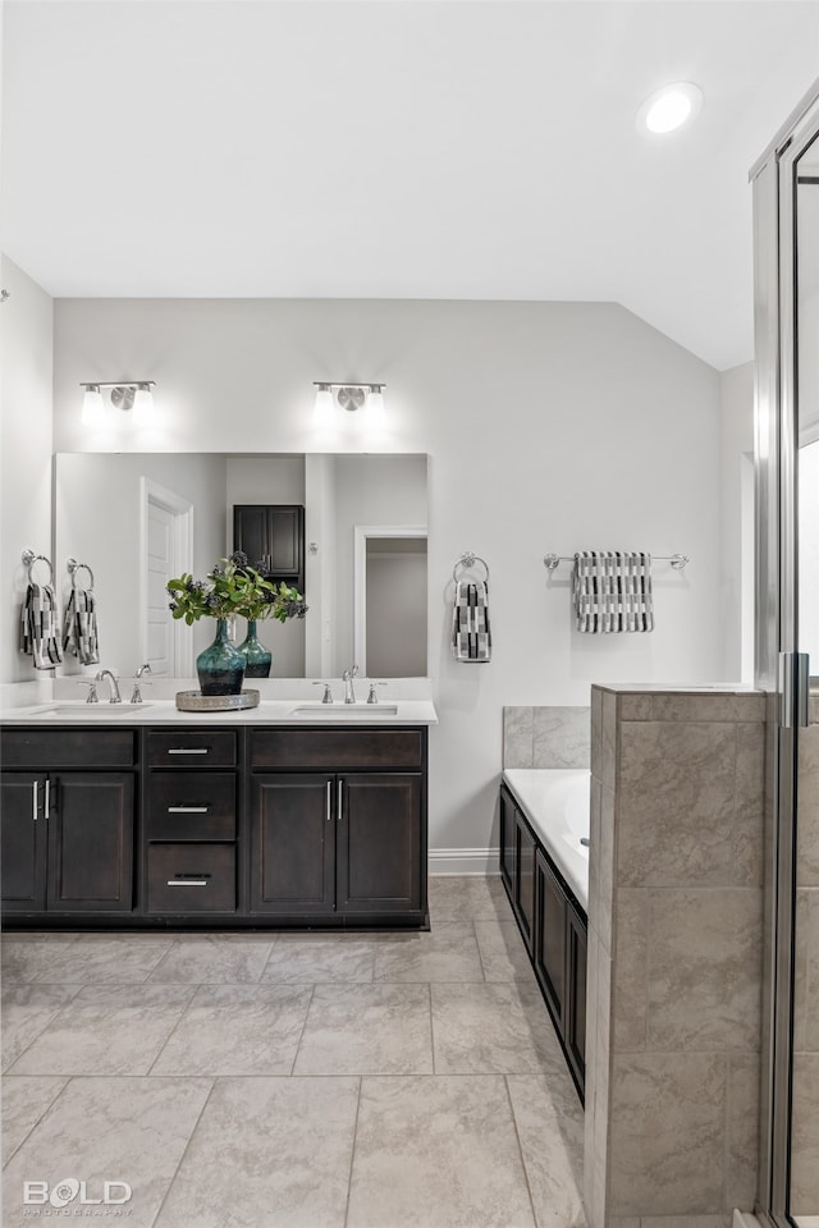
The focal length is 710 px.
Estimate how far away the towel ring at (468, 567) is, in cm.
336.1
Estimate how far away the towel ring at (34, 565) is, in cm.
311.8
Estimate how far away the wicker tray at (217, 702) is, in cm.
291.6
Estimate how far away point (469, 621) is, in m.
3.273
